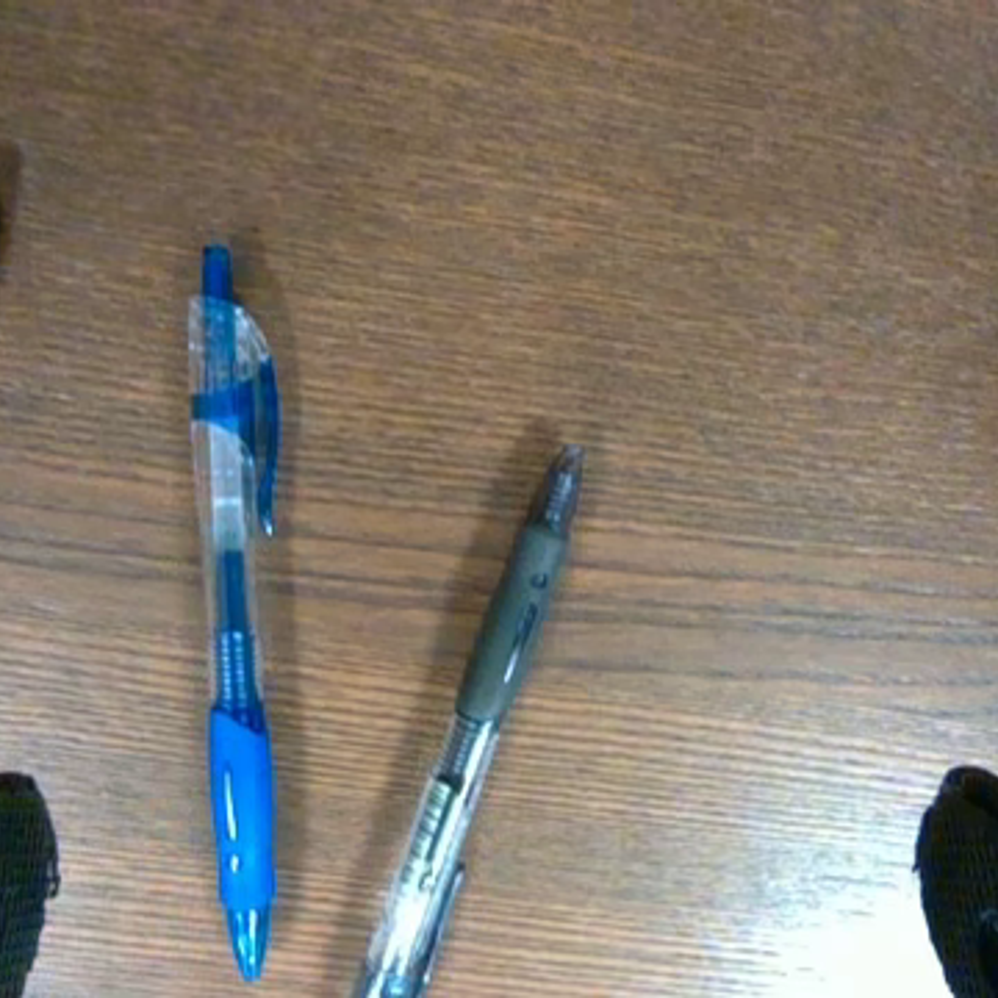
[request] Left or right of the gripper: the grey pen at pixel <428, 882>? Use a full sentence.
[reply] Aligning the TCP with the grey pen at pixel <428, 882> requires a shift to the left.
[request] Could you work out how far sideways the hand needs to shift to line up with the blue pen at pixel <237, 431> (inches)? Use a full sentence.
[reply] Compared with the fingertips, the blue pen at pixel <237, 431> sits off to the side by 1.9 inches left.
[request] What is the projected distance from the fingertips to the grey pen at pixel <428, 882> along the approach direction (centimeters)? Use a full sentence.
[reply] Measured along the approach axis, the fingertips are short of the grey pen at pixel <428, 882> by 5.7 centimeters.
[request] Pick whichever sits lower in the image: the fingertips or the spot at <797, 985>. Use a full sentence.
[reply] The spot at <797, 985> is lower in the image.
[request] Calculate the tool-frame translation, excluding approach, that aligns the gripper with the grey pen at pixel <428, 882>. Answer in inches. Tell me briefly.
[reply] You'd move 0.6 inches left and 2.9 inches down.
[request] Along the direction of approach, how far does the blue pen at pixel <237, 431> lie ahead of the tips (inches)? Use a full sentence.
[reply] Looking down the gripper's axis, the fingertips are behind the blue pen at pixel <237, 431> by 3.4 inches.
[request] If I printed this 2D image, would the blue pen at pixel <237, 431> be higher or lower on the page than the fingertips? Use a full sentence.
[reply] The blue pen at pixel <237, 431> is higher in the 2D image.
